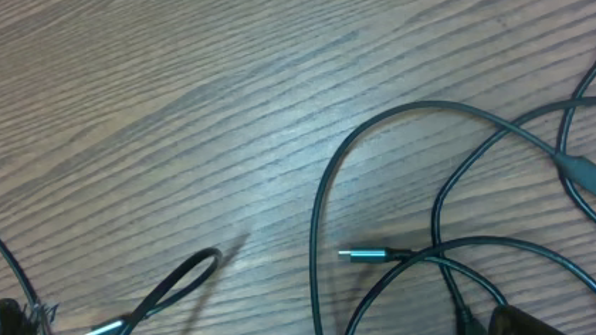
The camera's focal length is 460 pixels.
The distance between the lens and the point at (172,314) is 30 cm.
The segment joining the point at (136,155) and the point at (145,318) has a length of 11 cm.
The point at (436,294) appears at a camera distance of 28 cm.
As the crow flies, the point at (172,314) to the point at (358,270) is 12 cm.
distance from the point at (436,294) to the point at (14,63) is roughly 33 cm
